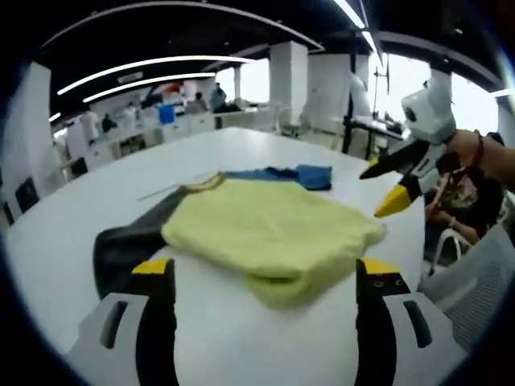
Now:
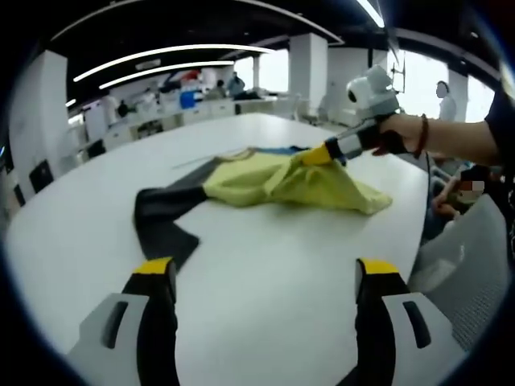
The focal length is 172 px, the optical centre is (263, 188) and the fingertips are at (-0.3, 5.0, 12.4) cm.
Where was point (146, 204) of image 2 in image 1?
[107, 249]
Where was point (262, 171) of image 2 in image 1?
[232, 205]
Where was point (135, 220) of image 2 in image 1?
[95, 269]
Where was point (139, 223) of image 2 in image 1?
[100, 273]
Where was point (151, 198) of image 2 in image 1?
[112, 241]
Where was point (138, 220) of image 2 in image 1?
[97, 269]
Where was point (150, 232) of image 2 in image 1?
[108, 283]
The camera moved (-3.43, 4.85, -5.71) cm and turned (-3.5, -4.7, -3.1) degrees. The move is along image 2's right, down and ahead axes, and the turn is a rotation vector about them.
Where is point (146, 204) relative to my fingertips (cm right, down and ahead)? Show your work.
Same point in image 1: (107, 249)
Lens distortion: too large to triangulate
Depth by eye ≈ 26.4 cm
Right of the camera ≈ -21.8 cm
Down from the camera ≈ 2.9 cm
Offset = (right, down, depth) - fingertips = (-21.8, 2.9, 26.4) - (-0.3, 5.0, 12.4) = (-21.5, -2.1, 14.0) cm
Between the fingers? no
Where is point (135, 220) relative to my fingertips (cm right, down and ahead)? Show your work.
Same point in image 1: (95, 269)
Lens distortion: too large to triangulate
Depth by eye ≈ 22.4 cm
Right of the camera ≈ -21.5 cm
Down from the camera ≈ 5.4 cm
Offset = (right, down, depth) - fingertips = (-21.5, 5.4, 22.4) - (-0.3, 5.0, 12.4) = (-21.2, 0.4, 10.0) cm
Between the fingers? no
